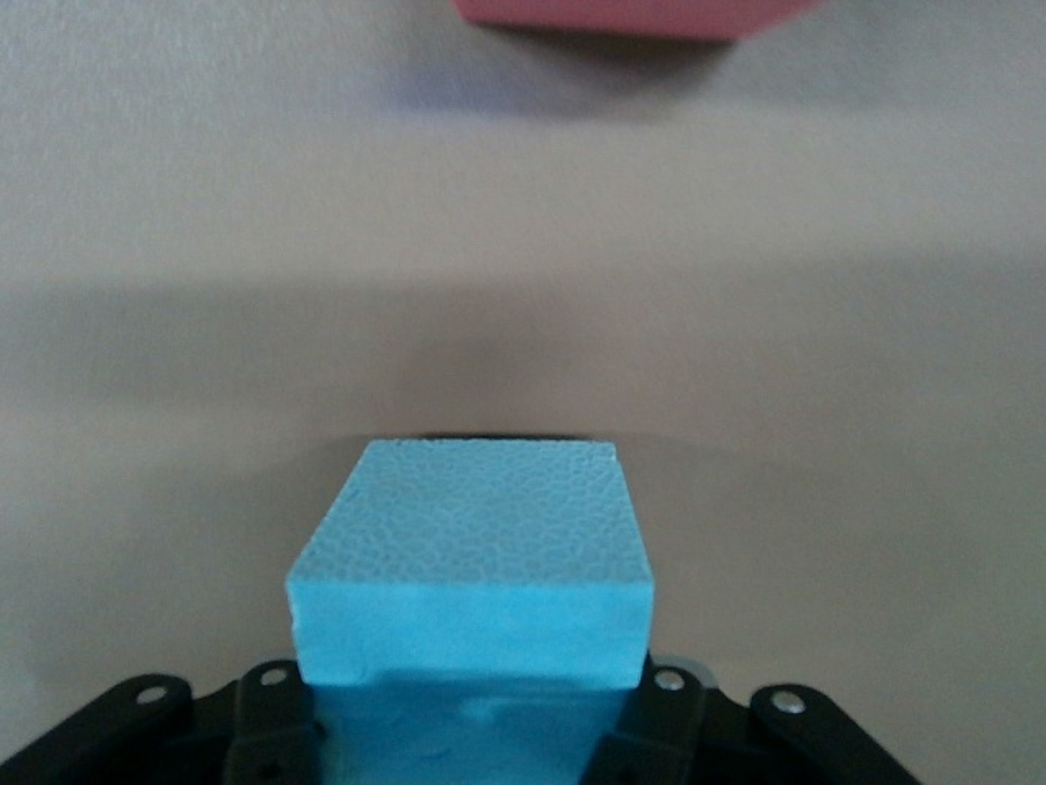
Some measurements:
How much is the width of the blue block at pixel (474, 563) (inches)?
2.3
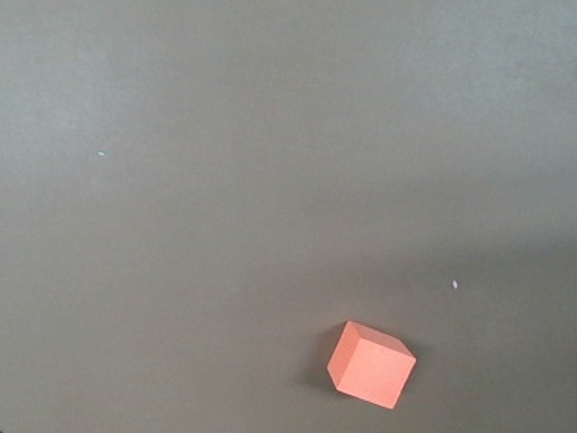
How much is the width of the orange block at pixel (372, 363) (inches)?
3.1
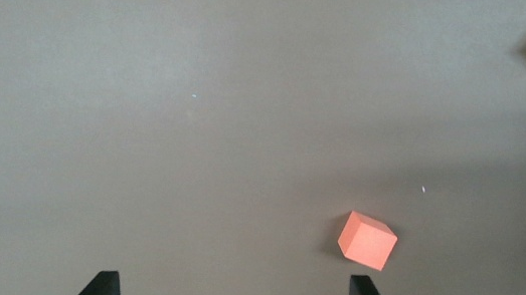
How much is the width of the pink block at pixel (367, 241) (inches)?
2.9
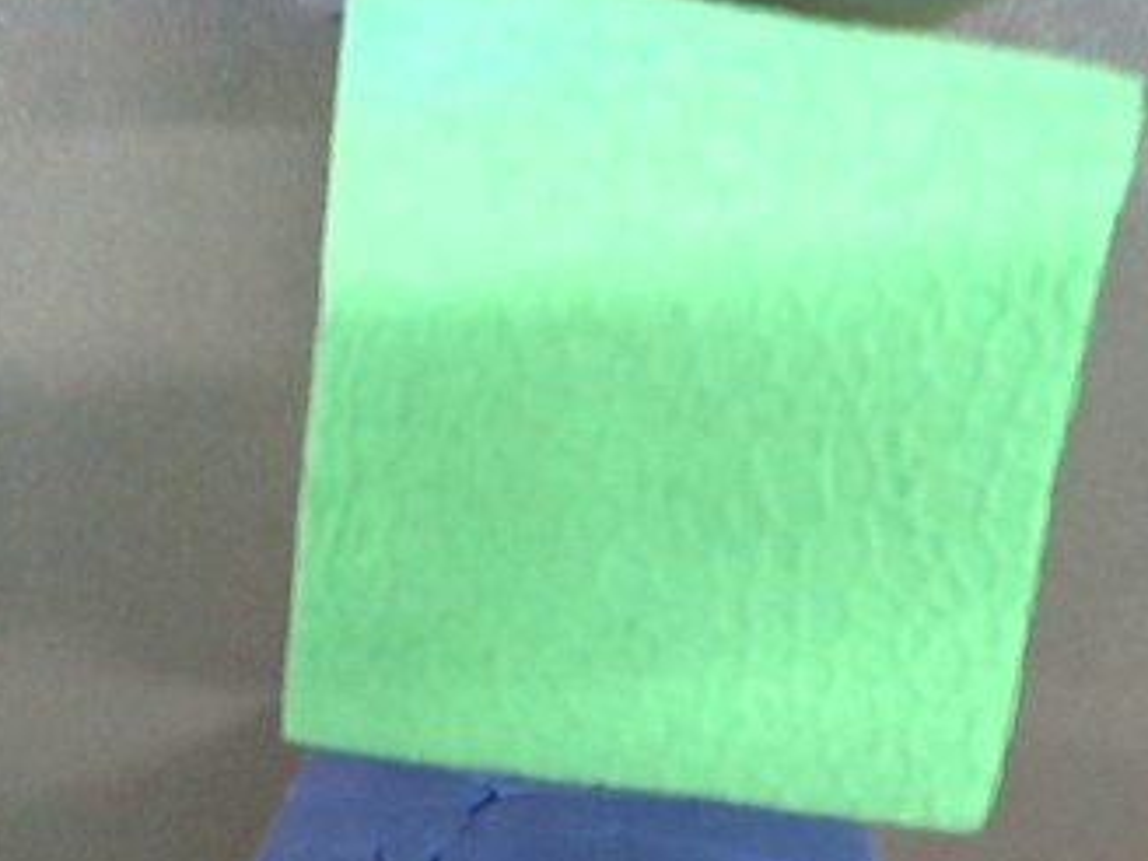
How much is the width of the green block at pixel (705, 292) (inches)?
2.2
